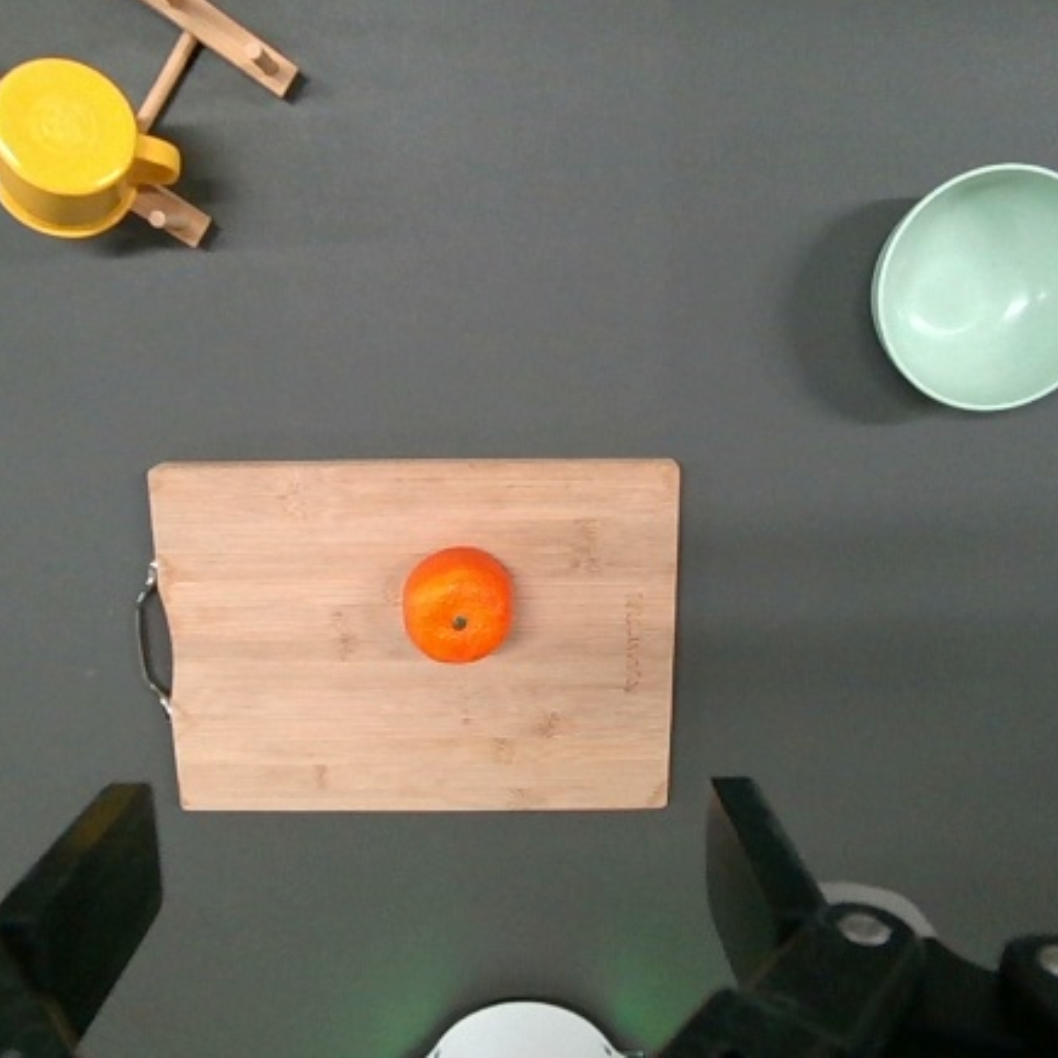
The camera sees the orange at a depth of 54.1 cm.
Between the green bowl located at [998, 275] and the cutting board located at [306, 707], the distance is 50.8 cm.
The physical width of the cutting board comes out to 32.5 cm.
